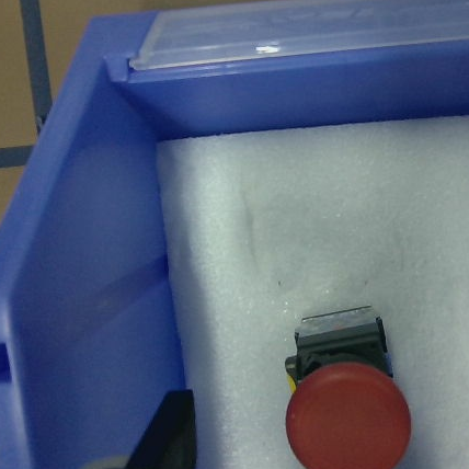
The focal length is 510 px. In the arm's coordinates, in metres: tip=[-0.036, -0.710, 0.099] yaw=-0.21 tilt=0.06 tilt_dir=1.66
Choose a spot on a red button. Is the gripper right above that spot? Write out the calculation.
Red button: pixel (349, 415)
Going straight down, the gripper lands at: (346, 402)
Error right in the picture ≈ 0.000 m
Error up in the picture ≈ -0.001 m
Picture right, in the arm's axes = (cos(yaw), sin(yaw)) = (cos(-0.21), sin(-0.21)) = (0.978, -0.208)
Picture up, in the arm's axes = (-sin(yaw), cos(yaw)) = (0.208, 0.978)
Move = error right × picture right + error up × picture up = 0.000 × (0.978, -0.208) + (-0.001) × (0.208, 0.978) = (0.000, -0.001) m
Target = tip + move = (-0.036, -0.710) + (0.000, -0.001) = (-0.036, -0.711) m
Length of the move = √(0.000² + (-0.001)²) = 0.001 m
Lined up (within 0.02 m)? 0.001 < 0.02, so yes
